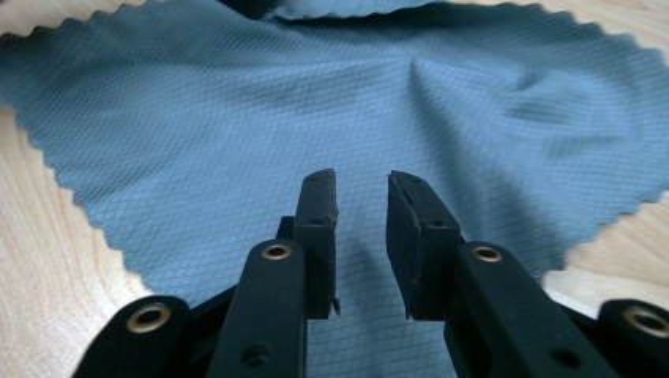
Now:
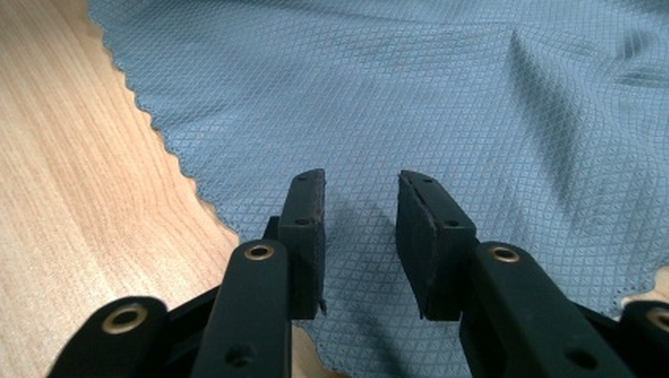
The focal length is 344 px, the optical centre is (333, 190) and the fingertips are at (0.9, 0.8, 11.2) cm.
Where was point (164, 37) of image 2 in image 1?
[80, 107]
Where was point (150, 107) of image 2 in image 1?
[71, 184]
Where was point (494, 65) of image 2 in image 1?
[398, 93]
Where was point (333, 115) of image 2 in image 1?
[251, 166]
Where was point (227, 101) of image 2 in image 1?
[148, 166]
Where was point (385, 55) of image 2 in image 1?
[294, 99]
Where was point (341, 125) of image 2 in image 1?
[259, 174]
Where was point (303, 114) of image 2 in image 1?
[223, 168]
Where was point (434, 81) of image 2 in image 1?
[343, 116]
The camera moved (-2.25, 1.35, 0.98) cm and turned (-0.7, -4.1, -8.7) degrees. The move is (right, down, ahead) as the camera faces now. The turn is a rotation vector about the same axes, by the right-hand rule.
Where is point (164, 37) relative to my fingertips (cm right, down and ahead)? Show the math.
Same point in image 1: (80, 107)
Lens distortion: small
Corrected for the turn = (80, 107) rotated by (0.7, 4.1, 8.7) degrees = (130, 73)
Shift in y = 73 − 37 = 36 px
Pixels from centre = 73 − 190 = -117 px
Depth = (focal length × move down − pixels from centre × move ahead) ÷ shift = (344 × 1.35 − (-117) × 0.98) ÷ 36 = (464.4 − (-114.66)) ÷ 36 = 579.06 ÷ 36 = 16.1 cm
Right of the camera ≈ -8.0 cm
Down from the camera ≈ -7.3 cm
From the fingertips = (right, down, depth) − fingertips = (-8.0, -7.3, 16.1) − (0.9, 0.8, 11.2) = (-8.9, -8.1, 4.9) cm
Between the fingers? no
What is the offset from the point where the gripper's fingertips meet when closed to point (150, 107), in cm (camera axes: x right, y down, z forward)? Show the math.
Same point in image 1: (71, 184)
Lens distortion: small
Corrected for the turn = (71, 184) rotated by (0.7, 4.1, 8.7) degrees = (112, 144)
Shift in x = 112 − 150 = -38 px
Pixels from centre = 112 − 333 = -221 px
Depth = (focal length × move right − pixels from centre × move ahead) ÷ shift = (344 × (-2.25) − (-221) × 0.98) ÷ (-38) = (-774 − (-216.58)) ÷ (-38) = -557.42 ÷ (-38) = 14.7 cm
Right of the camera = (x − centre x) × depth ÷ focal length = (150 − 333) × 14.7 ÷ 344 = -7.8 cm
Down from the camera = (y − centre y) × depth ÷ focal length = (107 − 190) × 14.7 ÷ 344 = -3.5 cm
From the fingertips = (right, down, depth) − fingertips = (-7.8, -3.5, 14.7) − (0.9, 0.8, 11.2) = (-8.7, -4.3, 3.5) cm
Between the fingers? no
